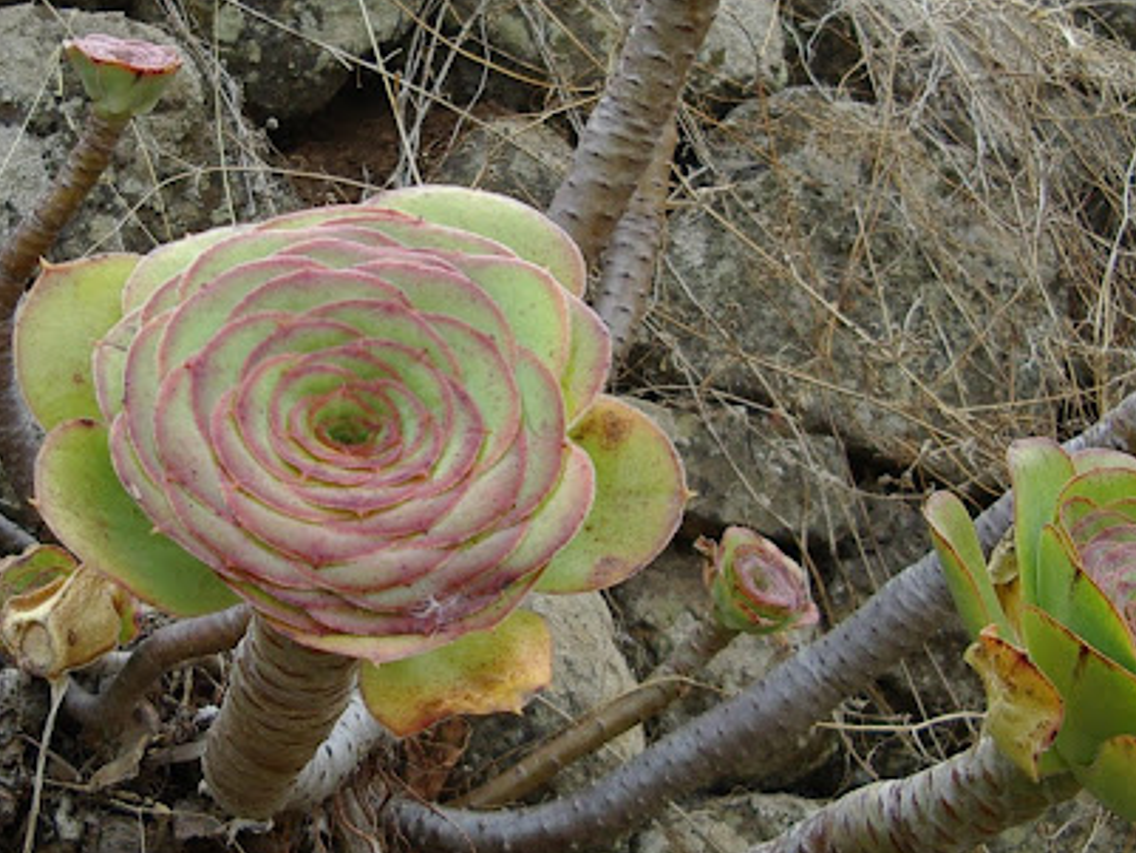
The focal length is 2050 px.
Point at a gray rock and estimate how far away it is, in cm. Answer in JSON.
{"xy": [12, 148], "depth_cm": 95.9}
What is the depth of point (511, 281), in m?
0.483
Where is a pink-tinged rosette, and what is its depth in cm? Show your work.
Location: (355, 432)
Endpoints: (21, 369), (684, 494)
Size in the image = sqrt((684 - 21)^2 + (494 - 369)^2) = 675 px
Real size: about 15.4 cm
Depth = focal length * real size / size in the image = 2050 * 15.4 / 675 = 46.8 cm
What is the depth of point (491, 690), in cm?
50.0
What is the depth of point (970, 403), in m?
1.127
